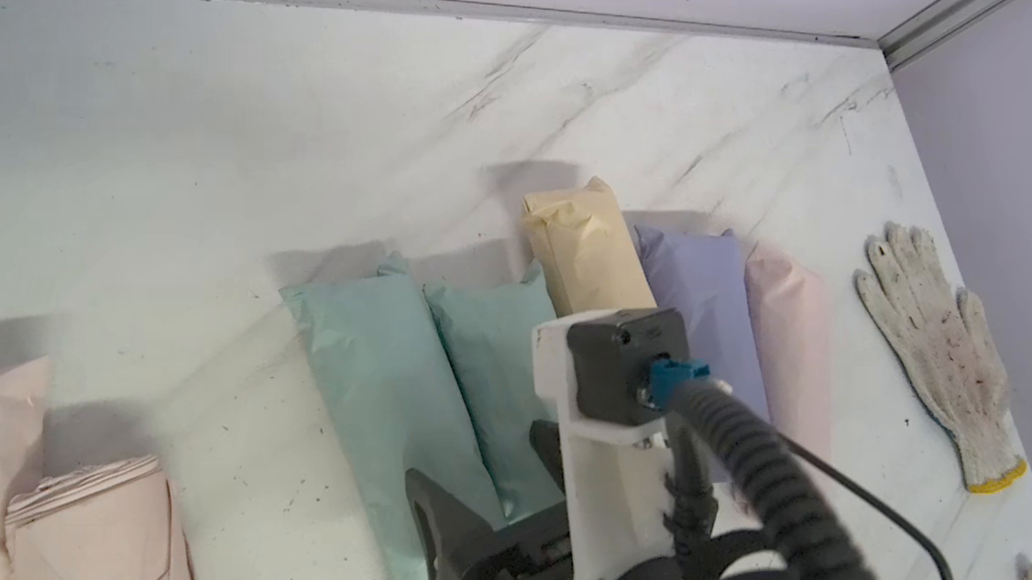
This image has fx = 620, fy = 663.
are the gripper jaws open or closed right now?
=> open, jaws apart
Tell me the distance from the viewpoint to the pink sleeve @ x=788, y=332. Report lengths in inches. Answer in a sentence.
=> The camera is 16.9 inches from the pink sleeve @ x=788, y=332.
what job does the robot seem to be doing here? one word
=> picking
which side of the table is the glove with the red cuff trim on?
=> right side, but the trim is yellow
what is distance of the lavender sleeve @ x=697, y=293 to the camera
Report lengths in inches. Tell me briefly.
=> 16.4 inches.
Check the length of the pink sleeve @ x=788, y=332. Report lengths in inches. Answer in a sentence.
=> I'd put the pink sleeve @ x=788, y=332 at 5.1 inches.
